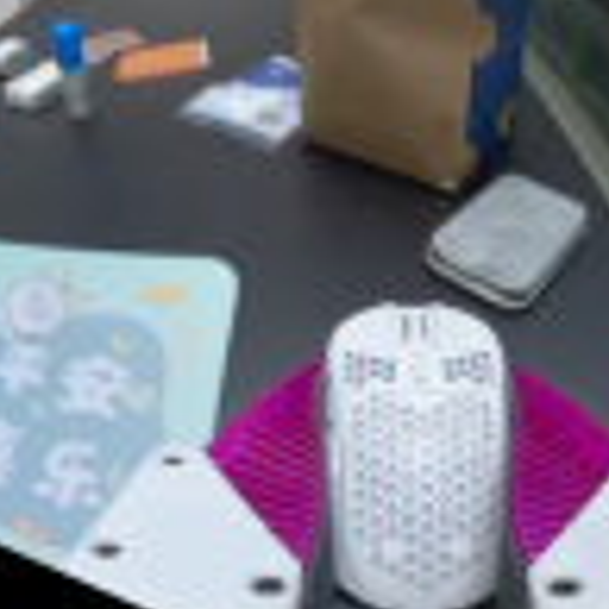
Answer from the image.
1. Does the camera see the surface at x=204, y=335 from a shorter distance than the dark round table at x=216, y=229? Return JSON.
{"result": true}
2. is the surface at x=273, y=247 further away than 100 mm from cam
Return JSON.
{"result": true}
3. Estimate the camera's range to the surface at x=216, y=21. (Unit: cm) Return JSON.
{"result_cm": 59.6}
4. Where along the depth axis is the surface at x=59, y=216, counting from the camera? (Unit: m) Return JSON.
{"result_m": 0.346}
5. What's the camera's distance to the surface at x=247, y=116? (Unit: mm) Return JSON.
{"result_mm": 416}
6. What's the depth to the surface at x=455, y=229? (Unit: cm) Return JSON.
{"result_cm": 29.4}
